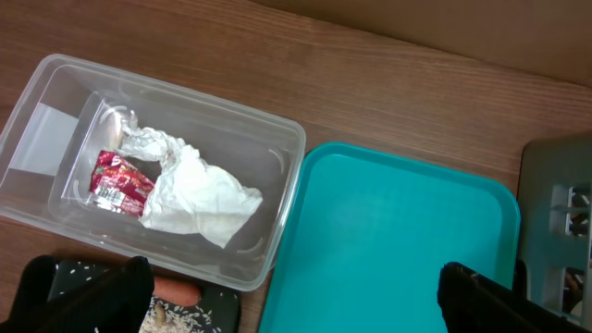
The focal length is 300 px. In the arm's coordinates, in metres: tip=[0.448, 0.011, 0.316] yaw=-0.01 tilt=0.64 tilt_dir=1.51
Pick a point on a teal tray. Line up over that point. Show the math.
Teal tray: at (395, 215)
Spot straight below the gripper: (287, 235)
Gap right in the picture ≈ 0.148 m
Gap up in the picture ≈ 0.025 m
Picture right, in the arm's axes = (cos(yaw), sin(yaw)) = (cos(-0.01), sin(-0.01)) = (1.000, -0.010)
Picture up, in the arm's axes = (-sin(yaw), cos(yaw)) = (0.010, 1.000)
Move = gap right × picture right + gap up × picture up = 0.148 × (1.000, -0.010) + 0.025 × (0.010, 1.000) = (0.148, 0.024) m
New position = tip + move = (0.448, 0.011) + (0.148, 0.024) = (0.596, 0.035) m
Distance to move = √(0.148² + 0.024²) = 0.150 m
Lined up to begin with (within 0.02 m)? 0.150 ≥ 0.02, so no
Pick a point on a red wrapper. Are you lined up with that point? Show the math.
Red wrapper: at (122, 186)
Spot straight below the gripper: (287, 235)
Gap right in the picture ≈ -0.212 m
Gap up in the picture ≈ 0.060 m
Picture right, in the arm's axes = (cos(yaw), sin(yaw)) = (cos(-0.01), sin(-0.01)) = (1.000, -0.010)
Picture up, in the arm's axes = (-sin(yaw), cos(yaw)) = (0.010, 1.000)
Move = gap right × picture right + gap up × picture up = -0.212 × (1.000, -0.010) + 0.060 × (0.010, 1.000) = (-0.211, 0.062) m
New position = tip + move = (0.448, 0.011) + (-0.211, 0.062) = (0.237, 0.073) m
Distance to move = √((-0.211)² + 0.062²) = 0.220 m
Lined up (within 0.02 m)? 0.220 ≥ 0.02, so no
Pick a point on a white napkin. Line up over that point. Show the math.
White napkin: at (200, 203)
Spot straight below the gripper: (287, 235)
Gap right in the picture ≈ -0.109 m
Gap up in the picture ≈ 0.039 m
Picture right, in the arm's axes = (cos(yaw), sin(yaw)) = (cos(-0.01), sin(-0.01)) = (1.000, -0.010)
Picture up, in the arm's axes = (-sin(yaw), cos(yaw)) = (0.010, 1.000)
Move = gap right × picture right + gap up × picture up = -0.109 × (1.000, -0.010) + 0.039 × (0.010, 1.000) = (-0.109, 0.040) m
New position = tip + move = (0.448, 0.011) + (-0.109, 0.040) = (0.339, 0.051) m
Distance to move = √((-0.109)² + 0.040²) = 0.116 m
Lined up to begin with (within 0.02 m)? 0.116 ≥ 0.02, so no
